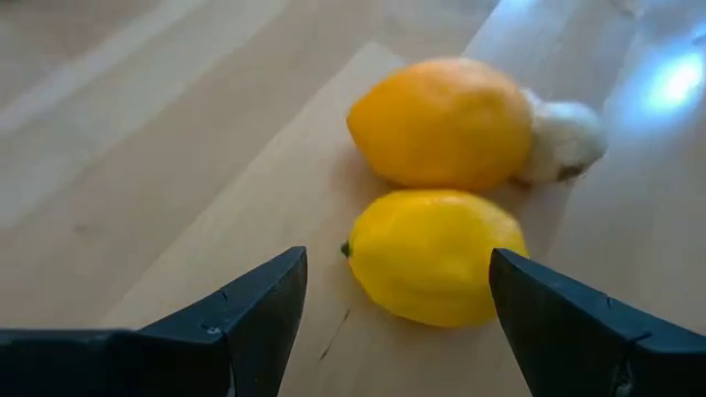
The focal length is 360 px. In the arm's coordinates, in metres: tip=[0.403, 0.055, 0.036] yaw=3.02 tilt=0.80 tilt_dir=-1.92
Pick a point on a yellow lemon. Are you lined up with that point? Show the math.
Yellow lemon: pixel (435, 254)
Going straight down, the gripper lands at: (379, 272)
Error right in the picture ≈ 0.016 m
Error up in the picture ≈ 0.004 m
Picture right, in the arm's axes = (cos(yaw), sin(yaw)) = (cos(3.02), sin(3.02)) = (-0.993, 0.121)
Picture up, in the arm's axes = (-sin(yaw), cos(yaw)) = (-0.121, -0.993)
Move = error right × picture right + error up × picture up = 0.016 × (-0.993, 0.121) + 0.004 × (-0.121, -0.993) = (-0.016, -0.002) m
Target = tip + move = (0.403, 0.055) + (-0.016, -0.002) = (0.387, 0.053) m
Distance to move = √((-0.016)² + (-0.002)²) = 0.016 m
Lined up (within 0.02 m)? 0.016 < 0.02, so yes
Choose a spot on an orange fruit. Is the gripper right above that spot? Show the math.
Orange fruit: pixel (442, 121)
Going straight down, the gripper lands at: (379, 272)
Error right in the picture ≈ 0.020 m
Error up in the picture ≈ 0.051 m
Picture right, in the arm's axes = (cos(yaw), sin(yaw)) = (cos(3.02), sin(3.02)) = (-0.993, 0.121)
Picture up, in the arm's axes = (-sin(yaw), cos(yaw)) = (-0.121, -0.993)
Move = error right × picture right + error up × picture up = 0.020 × (-0.993, 0.121) + 0.051 × (-0.121, -0.993) = (-0.026, -0.048) m
Target = tip + move = (0.403, 0.055) + (-0.026, -0.048) = (0.377, 0.007) m
Distance to move = √((-0.026)² + (-0.048)²) = 0.055 m
Lined up (within 0.02 m)? 0.055 ≥ 0.02, so no
